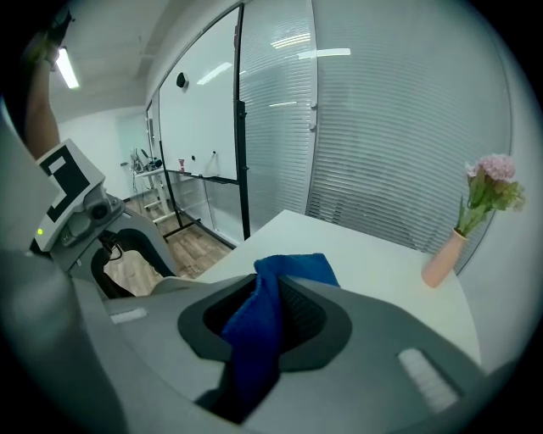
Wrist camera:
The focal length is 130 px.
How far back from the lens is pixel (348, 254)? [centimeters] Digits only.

26.6

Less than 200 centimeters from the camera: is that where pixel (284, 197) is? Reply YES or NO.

YES

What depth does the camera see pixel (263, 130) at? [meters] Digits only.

0.706

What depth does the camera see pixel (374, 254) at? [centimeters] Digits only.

25.7

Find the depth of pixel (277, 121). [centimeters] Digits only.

63.6

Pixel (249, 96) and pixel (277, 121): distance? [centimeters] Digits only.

30.4

